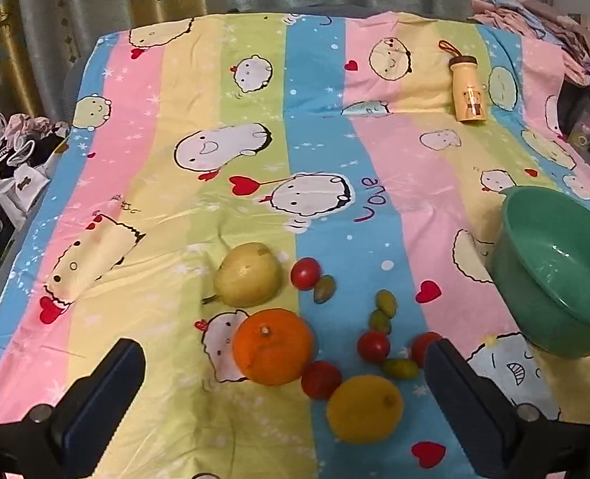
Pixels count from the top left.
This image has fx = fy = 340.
Q1. Okay, point column 95, row 94 versus point column 421, row 108: which one's closer to the camera?
A1. Point column 95, row 94

Q2. How far does point column 505, row 148 lie from the point of view of this shot, in mm?
A2. Approximately 530 mm

Q3. When you look at this photo, can you tell me which of the two, point column 343, row 22 or point column 541, row 342, is positioned farther away from the camera that took it?
A3. Point column 343, row 22

Q4. Can you tell me whether point column 411, row 222 or point column 44, row 382 is closer to the camera?
A4. Point column 44, row 382

Q5. How far is point column 44, row 382 away from point column 505, row 148, in mm?
A5. Approximately 777 mm

Q6. Calculate the distance from point column 343, row 22 to point column 411, row 222. Answer in mm.
A6. Approximately 484 mm

